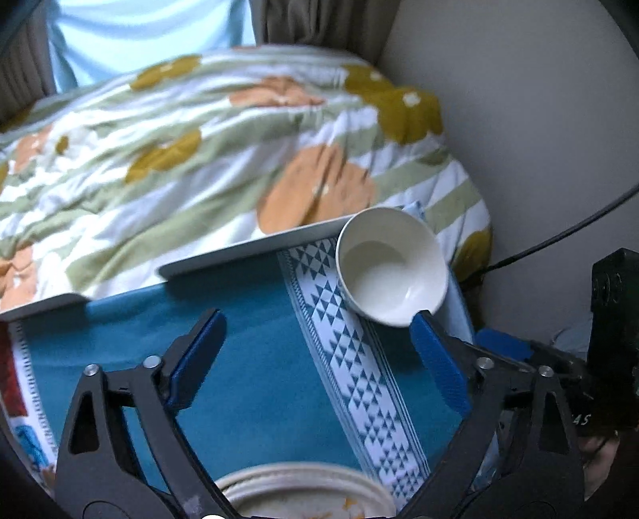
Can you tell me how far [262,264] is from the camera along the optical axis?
23.4cm

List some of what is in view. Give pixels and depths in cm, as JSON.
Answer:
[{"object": "white bowl", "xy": [391, 268], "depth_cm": 25.0}, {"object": "teal cloth", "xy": [256, 359], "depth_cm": 20.1}]

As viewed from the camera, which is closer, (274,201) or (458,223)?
(274,201)

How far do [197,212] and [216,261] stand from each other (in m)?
0.257

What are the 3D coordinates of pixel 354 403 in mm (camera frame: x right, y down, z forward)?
(34, 155, 201)

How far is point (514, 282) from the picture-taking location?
540 mm

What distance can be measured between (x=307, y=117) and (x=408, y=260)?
1.574 ft

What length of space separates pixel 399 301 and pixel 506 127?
0.595 m

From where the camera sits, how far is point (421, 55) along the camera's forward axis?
2.083 ft

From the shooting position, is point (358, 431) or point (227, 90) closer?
point (358, 431)

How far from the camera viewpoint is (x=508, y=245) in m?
0.552

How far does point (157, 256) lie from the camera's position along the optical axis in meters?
0.374

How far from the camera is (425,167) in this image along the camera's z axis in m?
0.602

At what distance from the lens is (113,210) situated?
1.159 feet

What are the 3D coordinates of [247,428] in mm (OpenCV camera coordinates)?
(-66, 169, 171)

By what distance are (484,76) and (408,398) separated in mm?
772

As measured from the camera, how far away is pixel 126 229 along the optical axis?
36.0 centimetres

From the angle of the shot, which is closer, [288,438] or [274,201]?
[288,438]
